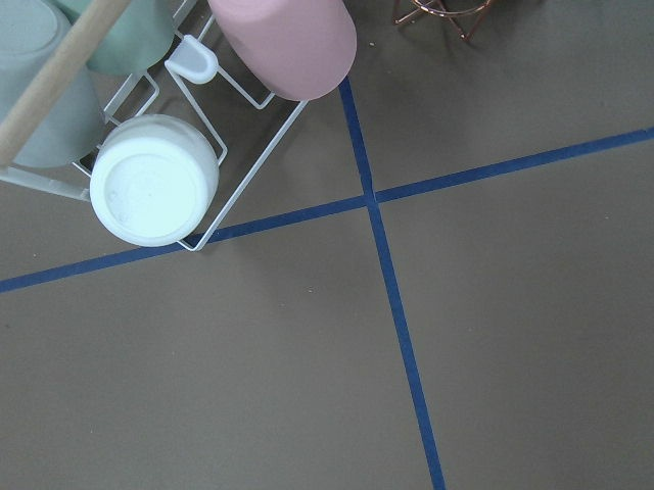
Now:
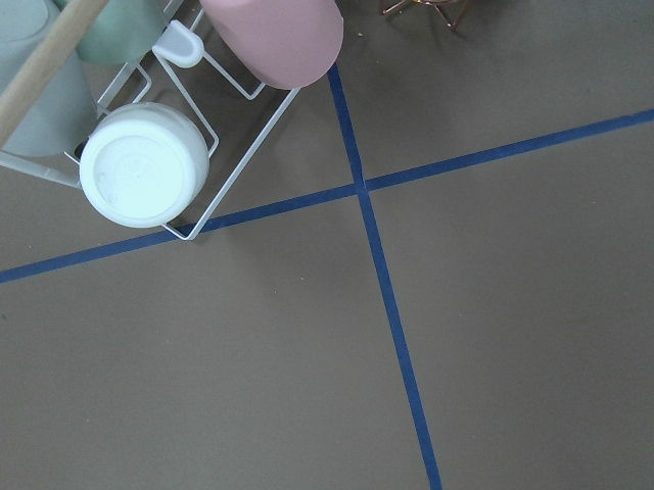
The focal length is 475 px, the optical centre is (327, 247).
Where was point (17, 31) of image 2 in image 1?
[27, 43]
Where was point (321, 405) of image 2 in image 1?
[328, 419]
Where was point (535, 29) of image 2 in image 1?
[550, 40]
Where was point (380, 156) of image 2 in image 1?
[391, 168]
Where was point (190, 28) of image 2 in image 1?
[200, 37]
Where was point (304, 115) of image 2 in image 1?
[313, 125]
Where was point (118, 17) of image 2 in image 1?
[128, 29]
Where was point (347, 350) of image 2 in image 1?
[355, 364]
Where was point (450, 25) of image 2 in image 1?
[463, 36]
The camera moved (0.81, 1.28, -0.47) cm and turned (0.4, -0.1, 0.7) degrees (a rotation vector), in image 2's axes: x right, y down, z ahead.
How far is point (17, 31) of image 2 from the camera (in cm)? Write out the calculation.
Match in image 1: (27, 43)
Lens distortion: small
Without the rotation = (27, 43) rotated by (-0.4, 0.1, -0.7) degrees = (27, 51)
Shift in y = 51 - 31 = 20 px
Pixels from centre = 51 - 247 = -196 px
Depth = (focal length * move down - pixels from centre * move ahead) / shift = (475 * 1.28 - (-196) * (-0.47)) / 20 = (608 - 92.12) / 20 = 515.88 / 20 = 25.8 cm
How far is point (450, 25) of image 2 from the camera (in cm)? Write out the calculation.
Match in image 1: (463, 36)
Lens distortion: small
Without the rotation = (463, 36) rotated by (-0.4, 0.1, -0.7) degrees = (461, 38)
Shift in y = 38 - 25 = 13 px
Pixels from centre = 38 - 247 = -209 px
Depth = (focal length * move down - pixels from centre * move ahead) / shift = (475 * 1.28 - (-209) * (-0.47)) / 13 = (608 - 98.23) / 13 = 509.77 / 13 = 39.2 cm
